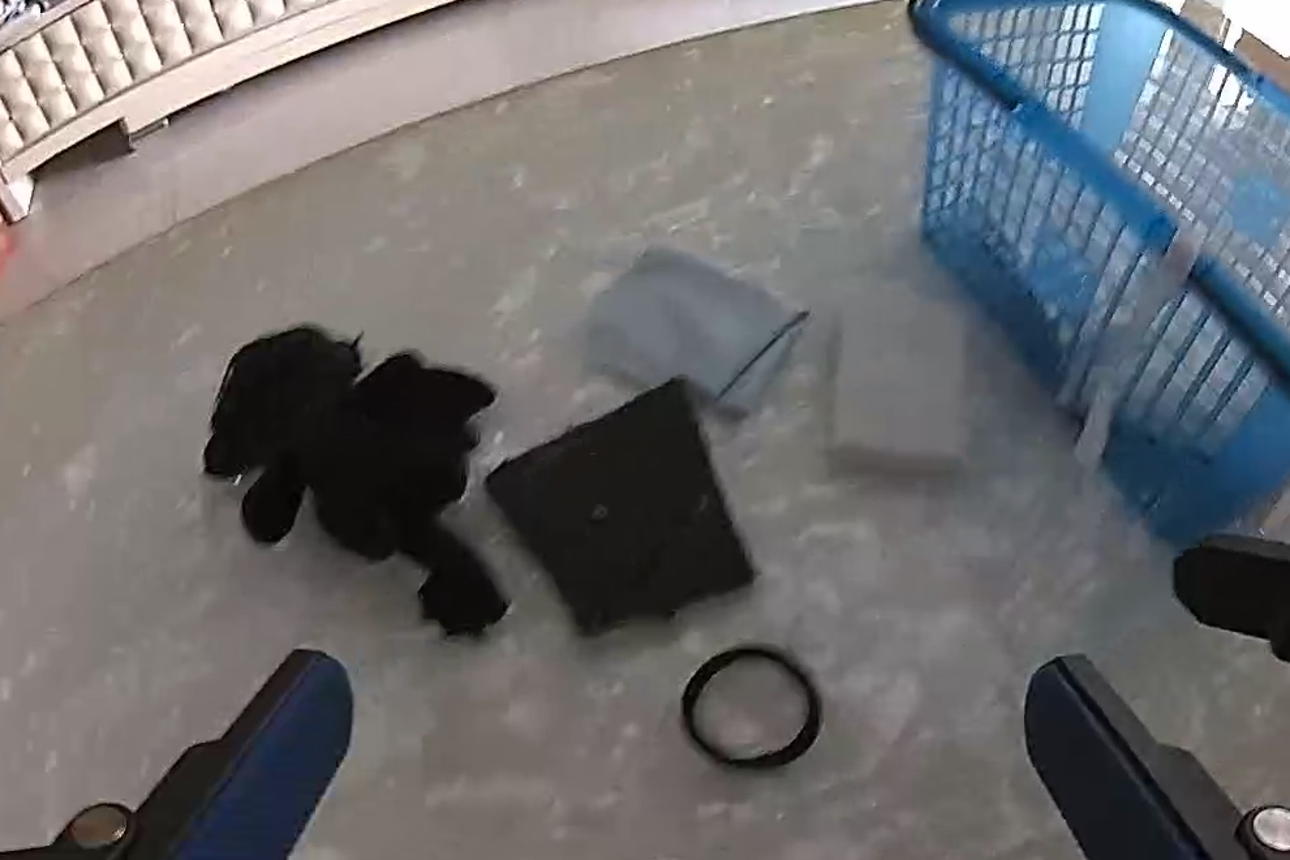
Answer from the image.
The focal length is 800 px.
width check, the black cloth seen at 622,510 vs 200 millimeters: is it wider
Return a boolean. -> false
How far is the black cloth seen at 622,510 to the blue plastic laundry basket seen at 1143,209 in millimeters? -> roughly 219 millimeters
